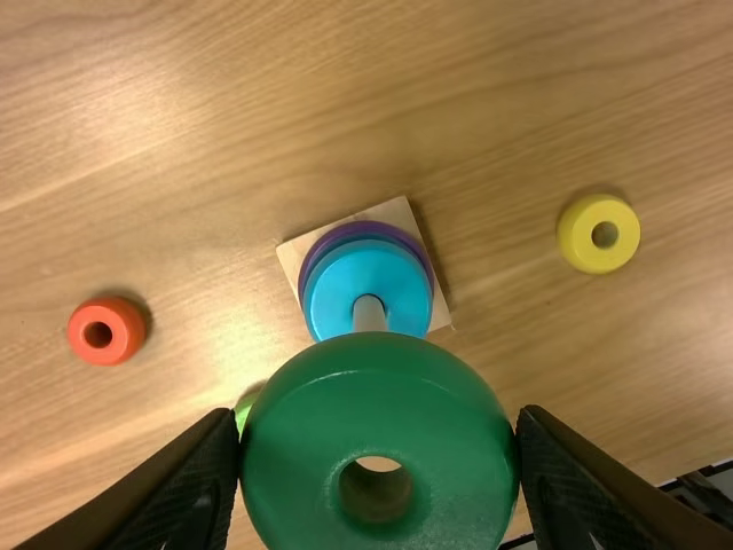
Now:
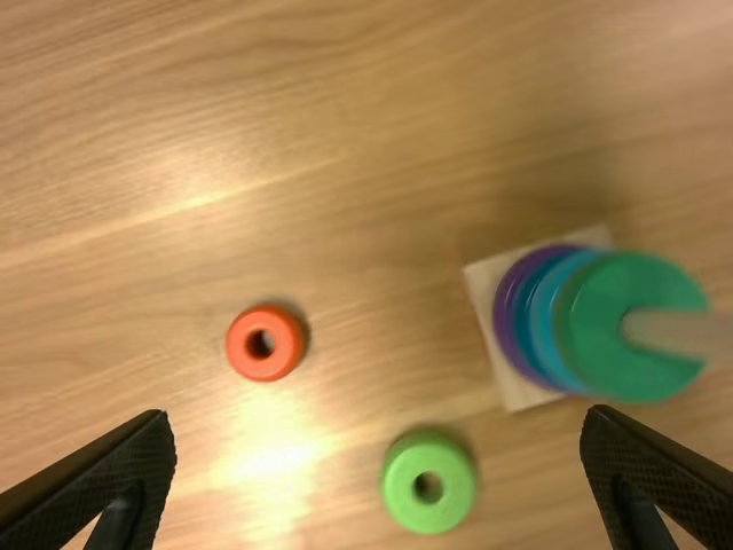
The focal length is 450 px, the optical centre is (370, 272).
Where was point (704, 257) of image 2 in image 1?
[507, 212]
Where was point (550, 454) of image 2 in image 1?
hidden
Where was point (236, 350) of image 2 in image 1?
[78, 340]
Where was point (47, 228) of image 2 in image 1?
out of view
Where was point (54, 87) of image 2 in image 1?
out of view
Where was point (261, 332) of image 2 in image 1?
[98, 324]
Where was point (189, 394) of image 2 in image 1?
[50, 379]
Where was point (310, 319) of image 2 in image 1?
[149, 302]
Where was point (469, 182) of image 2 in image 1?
[281, 159]
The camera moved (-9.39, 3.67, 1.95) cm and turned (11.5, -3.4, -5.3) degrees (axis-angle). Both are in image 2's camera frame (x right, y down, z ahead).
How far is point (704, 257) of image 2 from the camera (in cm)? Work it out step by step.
Match in image 1: (507, 212)
Lens distortion: small
With the camera's turn undone = (507, 212) rotated by (-11.5, 3.4, 5.3) degrees = (537, 317)
Disparity in x = 537 - 704 = -167 px
Pixels from centre = 537 - 370 = 167 px
Depth = (focal length * move right - pixels from centre * move ahead) / disparity = (450 * (-9.39) - 167 * 1.95) / (-167) = (-4225.5 - 325.65) / (-167) = -4551.15 / (-167) = 27.3 cm
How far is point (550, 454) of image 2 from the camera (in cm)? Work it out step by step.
Match in image 1: hidden, so can't triangulate
Estimated depth ≈ 26.0 cm
